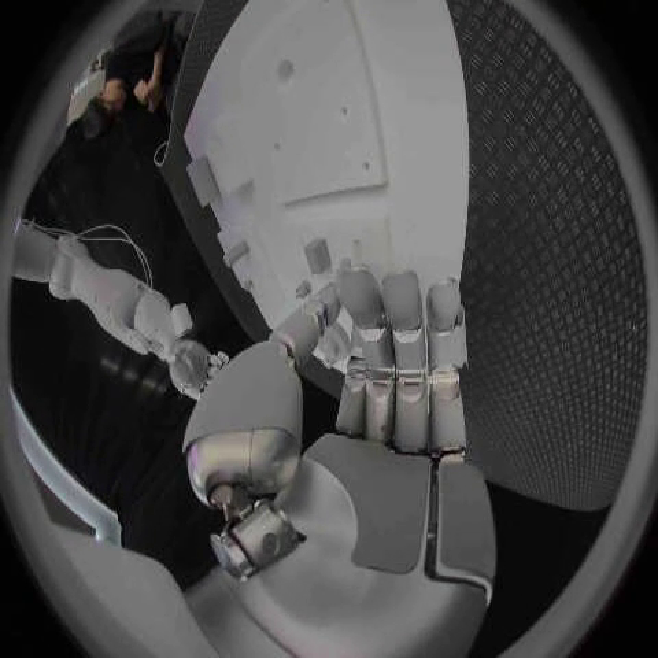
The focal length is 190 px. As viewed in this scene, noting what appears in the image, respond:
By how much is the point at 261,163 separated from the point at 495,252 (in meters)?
0.207

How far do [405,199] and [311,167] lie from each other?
7.1cm

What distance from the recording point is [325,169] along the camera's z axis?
115 millimetres

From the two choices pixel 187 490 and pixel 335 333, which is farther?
pixel 187 490

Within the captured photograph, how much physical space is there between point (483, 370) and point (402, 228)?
4.90 inches

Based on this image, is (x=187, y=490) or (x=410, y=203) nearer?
(x=410, y=203)

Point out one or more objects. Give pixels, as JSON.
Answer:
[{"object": "board", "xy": [343, 111]}]

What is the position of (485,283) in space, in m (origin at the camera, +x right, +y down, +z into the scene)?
(0.105, -0.025, 0.100)

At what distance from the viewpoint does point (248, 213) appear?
21.5 cm

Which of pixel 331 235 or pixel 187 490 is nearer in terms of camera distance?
pixel 331 235

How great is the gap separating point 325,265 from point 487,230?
126 mm

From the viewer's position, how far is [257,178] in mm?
169

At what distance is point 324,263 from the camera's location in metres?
0.160

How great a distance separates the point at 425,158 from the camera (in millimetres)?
81

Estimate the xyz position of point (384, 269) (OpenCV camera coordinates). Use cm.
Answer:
(4.0, -3.6, 13.6)

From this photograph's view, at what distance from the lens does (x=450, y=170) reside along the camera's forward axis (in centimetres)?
7.6

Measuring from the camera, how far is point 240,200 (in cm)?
21.1

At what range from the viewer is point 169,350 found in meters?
0.292
